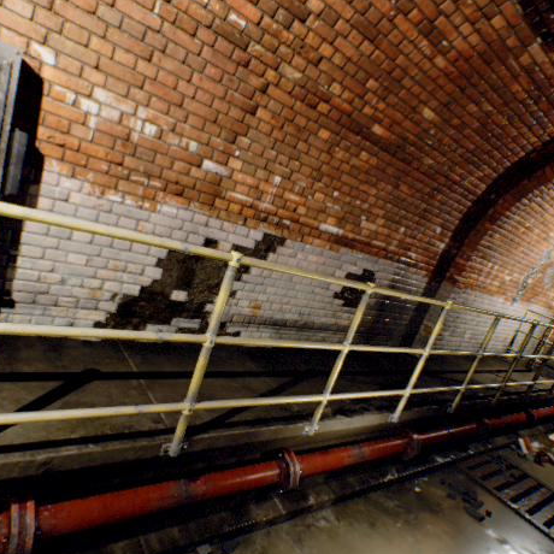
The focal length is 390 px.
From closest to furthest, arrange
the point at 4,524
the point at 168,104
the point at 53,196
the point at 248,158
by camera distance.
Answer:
1. the point at 4,524
2. the point at 53,196
3. the point at 168,104
4. the point at 248,158

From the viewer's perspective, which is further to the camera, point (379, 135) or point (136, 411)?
point (379, 135)

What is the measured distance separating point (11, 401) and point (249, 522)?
6.69 feet

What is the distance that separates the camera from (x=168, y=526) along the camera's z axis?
8.83ft

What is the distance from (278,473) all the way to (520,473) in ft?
15.3

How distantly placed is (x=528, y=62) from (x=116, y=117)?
3.72m

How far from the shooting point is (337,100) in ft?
11.9

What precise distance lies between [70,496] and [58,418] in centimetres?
76

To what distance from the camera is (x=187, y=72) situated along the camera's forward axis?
9.51 feet

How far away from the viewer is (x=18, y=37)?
90.7 inches

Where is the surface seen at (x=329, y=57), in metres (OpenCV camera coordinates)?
(0.42, -1.79, 3.30)

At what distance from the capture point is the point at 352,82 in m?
3.56

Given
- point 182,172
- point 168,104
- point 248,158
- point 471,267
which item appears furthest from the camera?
point 471,267

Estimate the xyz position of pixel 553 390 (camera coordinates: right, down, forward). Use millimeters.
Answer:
(5236, 2190, 7564)

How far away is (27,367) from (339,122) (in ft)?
11.0

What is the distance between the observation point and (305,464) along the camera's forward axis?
3.38 metres

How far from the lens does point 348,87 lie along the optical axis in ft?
11.8

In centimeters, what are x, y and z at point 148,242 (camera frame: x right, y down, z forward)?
(-61, -16, 181)

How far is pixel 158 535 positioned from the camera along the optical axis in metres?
2.60

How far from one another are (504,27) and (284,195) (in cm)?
225

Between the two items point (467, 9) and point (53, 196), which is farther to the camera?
point (467, 9)

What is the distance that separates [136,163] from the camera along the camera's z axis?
298 centimetres

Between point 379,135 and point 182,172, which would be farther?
point 379,135
